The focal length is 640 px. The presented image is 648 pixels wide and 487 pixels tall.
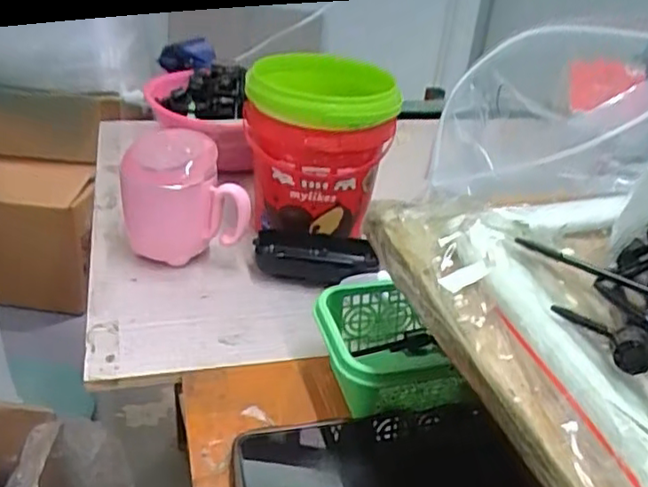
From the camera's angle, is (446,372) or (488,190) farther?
(488,190)

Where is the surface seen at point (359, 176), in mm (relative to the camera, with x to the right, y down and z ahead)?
(30, -57, 541)

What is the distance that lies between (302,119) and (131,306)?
19.9 centimetres

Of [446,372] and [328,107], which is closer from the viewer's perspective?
[446,372]

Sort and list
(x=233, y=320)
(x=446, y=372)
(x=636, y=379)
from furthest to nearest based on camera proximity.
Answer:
(x=233, y=320) > (x=446, y=372) > (x=636, y=379)

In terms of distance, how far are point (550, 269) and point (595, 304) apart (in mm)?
27

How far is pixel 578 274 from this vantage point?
0.32 m

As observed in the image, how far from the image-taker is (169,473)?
4.065 feet

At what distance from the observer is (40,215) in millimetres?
1529

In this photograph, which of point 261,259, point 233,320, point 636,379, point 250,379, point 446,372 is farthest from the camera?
point 261,259

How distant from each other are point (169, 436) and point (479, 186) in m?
1.02

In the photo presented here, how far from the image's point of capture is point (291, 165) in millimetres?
535

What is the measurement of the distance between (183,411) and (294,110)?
0.24m

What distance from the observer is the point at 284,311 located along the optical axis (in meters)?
0.51

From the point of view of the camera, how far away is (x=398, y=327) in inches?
18.56

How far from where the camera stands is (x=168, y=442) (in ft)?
4.19

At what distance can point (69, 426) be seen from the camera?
73.9 centimetres

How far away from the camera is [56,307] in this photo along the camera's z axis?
1563mm

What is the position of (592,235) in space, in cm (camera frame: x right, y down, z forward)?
(15.6, -0.4, 37.0)

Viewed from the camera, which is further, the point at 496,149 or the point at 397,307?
the point at 496,149

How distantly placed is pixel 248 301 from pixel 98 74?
121.7 cm

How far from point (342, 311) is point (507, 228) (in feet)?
0.48

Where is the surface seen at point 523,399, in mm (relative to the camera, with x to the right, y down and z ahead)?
(80, 62, 255)
